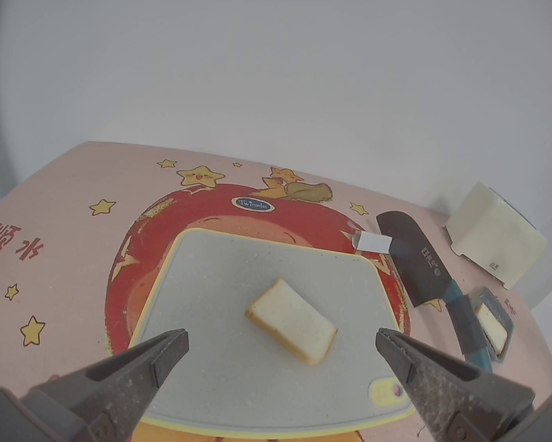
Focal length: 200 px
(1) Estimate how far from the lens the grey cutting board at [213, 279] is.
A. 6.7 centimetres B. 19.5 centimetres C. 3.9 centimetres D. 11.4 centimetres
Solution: B.
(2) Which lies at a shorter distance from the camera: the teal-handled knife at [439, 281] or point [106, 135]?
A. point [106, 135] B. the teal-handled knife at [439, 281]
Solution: B.
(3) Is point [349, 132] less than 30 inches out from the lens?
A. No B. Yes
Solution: B.
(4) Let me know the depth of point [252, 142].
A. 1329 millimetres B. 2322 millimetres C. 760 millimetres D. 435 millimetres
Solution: D.
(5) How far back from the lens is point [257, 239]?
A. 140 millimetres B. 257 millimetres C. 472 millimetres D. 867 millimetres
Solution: B.
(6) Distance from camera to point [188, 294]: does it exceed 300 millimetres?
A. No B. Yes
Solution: A.
